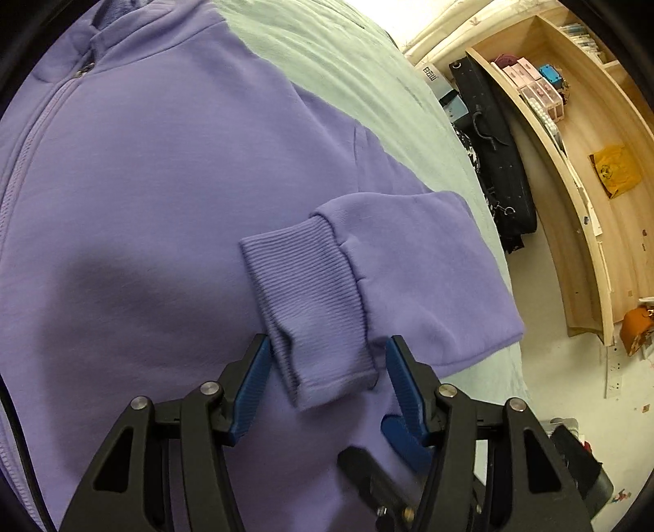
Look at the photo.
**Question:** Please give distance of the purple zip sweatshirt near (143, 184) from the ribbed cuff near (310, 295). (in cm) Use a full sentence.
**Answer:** The distance separating the purple zip sweatshirt near (143, 184) and the ribbed cuff near (310, 295) is roughly 9.7 cm.

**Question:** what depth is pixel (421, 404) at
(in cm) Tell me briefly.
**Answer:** Measured from the camera, pixel (421, 404) is 7.1 cm away.

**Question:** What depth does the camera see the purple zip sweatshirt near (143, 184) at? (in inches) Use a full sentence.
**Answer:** The purple zip sweatshirt near (143, 184) sits 3.3 in from the camera.

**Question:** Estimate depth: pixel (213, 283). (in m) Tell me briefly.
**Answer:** The distance between the lens and pixel (213, 283) is 0.098 m.

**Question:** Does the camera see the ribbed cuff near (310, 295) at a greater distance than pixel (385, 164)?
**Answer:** no

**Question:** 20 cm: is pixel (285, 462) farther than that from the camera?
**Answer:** no

